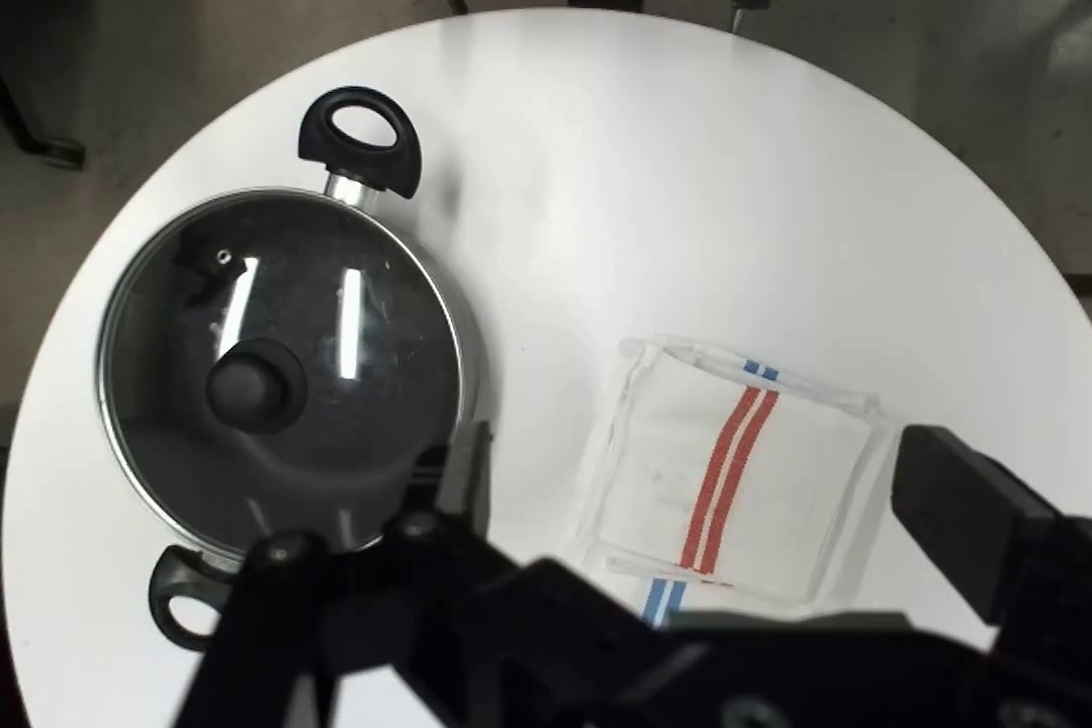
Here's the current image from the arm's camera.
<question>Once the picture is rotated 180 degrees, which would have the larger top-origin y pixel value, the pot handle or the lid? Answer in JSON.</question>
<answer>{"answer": "the pot handle"}</answer>
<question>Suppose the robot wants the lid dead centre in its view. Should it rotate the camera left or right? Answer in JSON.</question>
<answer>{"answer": "left"}</answer>
